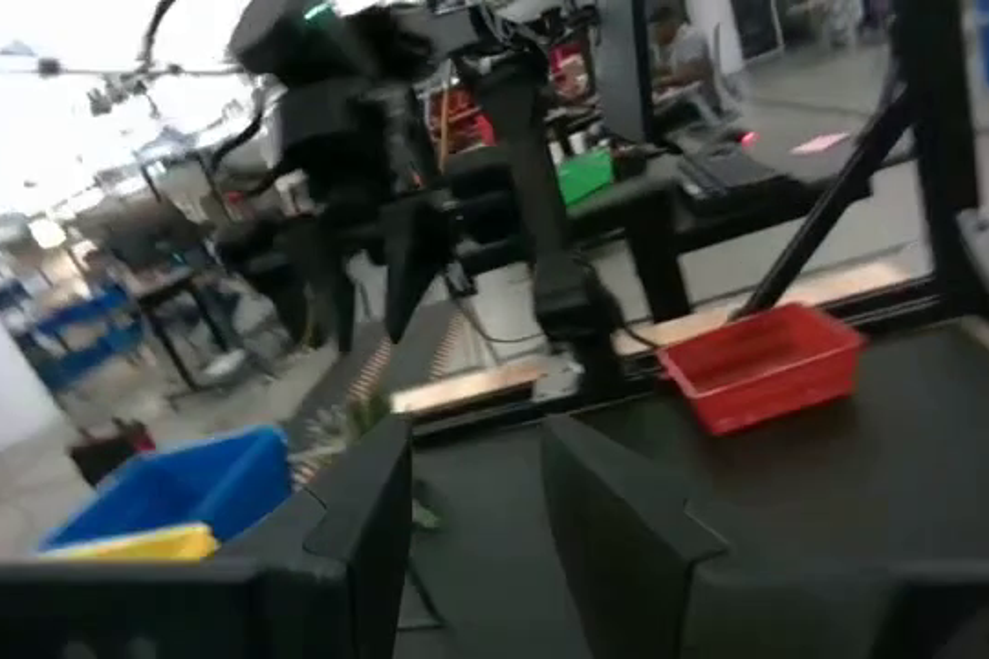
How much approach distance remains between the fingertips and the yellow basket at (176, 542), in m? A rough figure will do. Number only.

0.18

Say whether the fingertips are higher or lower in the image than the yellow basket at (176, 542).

higher

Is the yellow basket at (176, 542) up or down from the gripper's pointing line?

down

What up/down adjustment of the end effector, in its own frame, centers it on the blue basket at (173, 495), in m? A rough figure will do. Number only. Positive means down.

0.23

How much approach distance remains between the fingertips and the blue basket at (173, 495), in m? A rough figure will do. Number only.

0.31

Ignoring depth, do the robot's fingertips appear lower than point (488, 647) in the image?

no

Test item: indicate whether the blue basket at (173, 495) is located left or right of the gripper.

left

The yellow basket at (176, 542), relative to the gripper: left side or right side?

left

